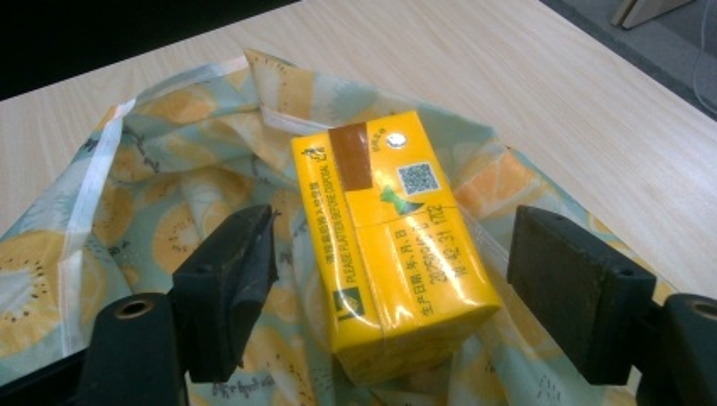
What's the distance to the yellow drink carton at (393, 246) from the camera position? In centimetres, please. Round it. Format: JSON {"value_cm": 9}
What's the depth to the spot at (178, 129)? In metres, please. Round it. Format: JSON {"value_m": 0.19}
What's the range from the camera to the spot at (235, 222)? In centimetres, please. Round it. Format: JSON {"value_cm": 9}
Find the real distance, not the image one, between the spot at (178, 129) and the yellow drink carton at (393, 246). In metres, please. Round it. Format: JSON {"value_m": 0.15}
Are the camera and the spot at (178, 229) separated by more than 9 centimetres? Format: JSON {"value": true}
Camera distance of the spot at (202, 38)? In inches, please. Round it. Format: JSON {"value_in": 12}
